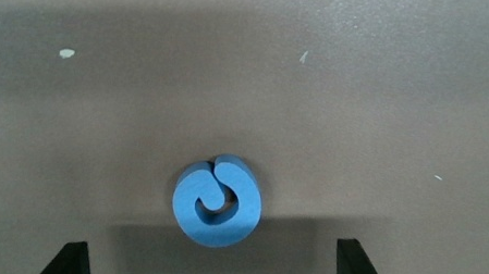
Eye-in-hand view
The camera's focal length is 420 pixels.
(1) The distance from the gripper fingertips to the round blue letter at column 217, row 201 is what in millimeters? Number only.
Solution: 27
